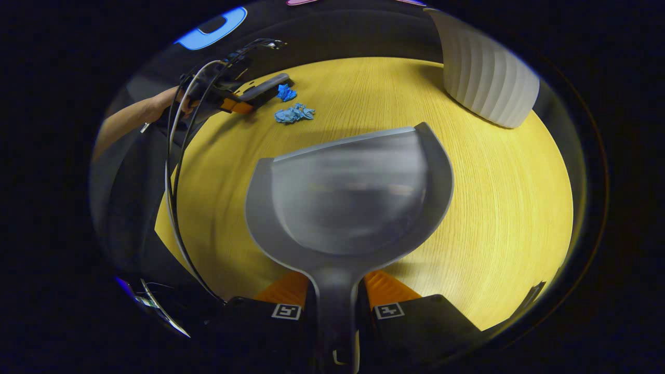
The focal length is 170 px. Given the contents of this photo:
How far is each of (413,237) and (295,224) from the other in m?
0.117

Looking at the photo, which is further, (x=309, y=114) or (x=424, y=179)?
(x=309, y=114)

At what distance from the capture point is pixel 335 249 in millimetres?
149

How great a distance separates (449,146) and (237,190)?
12.63 inches

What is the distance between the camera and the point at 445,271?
0.381 ft

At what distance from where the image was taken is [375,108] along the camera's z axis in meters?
0.236

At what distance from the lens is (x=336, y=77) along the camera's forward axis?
1.074ft

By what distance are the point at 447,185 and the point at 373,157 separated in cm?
8.4

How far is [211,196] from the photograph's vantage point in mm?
256

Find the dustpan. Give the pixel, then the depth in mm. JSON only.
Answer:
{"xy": [347, 197], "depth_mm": 168}

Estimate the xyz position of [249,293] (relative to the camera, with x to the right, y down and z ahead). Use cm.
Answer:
(-11.0, 15.2, 15.9)

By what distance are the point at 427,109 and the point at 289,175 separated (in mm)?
242

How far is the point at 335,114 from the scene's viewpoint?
25.2 cm

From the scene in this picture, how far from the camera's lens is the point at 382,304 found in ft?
0.234

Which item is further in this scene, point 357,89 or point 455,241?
point 357,89

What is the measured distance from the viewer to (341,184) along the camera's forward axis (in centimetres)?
17.5

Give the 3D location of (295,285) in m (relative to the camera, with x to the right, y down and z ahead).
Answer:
(-0.026, 0.075, 0.097)
